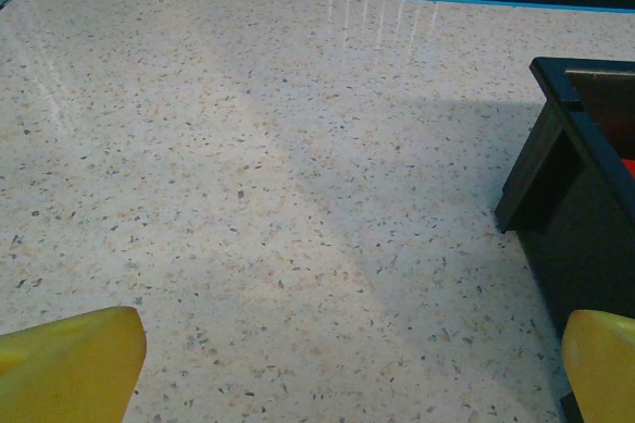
lateral delta fingertips to the black plastic bin near column 600, row 249 Right: 3.4 inches
How much farther forward along the approach axis is the black plastic bin near column 600, row 249 than the fingertips? 2.1 inches
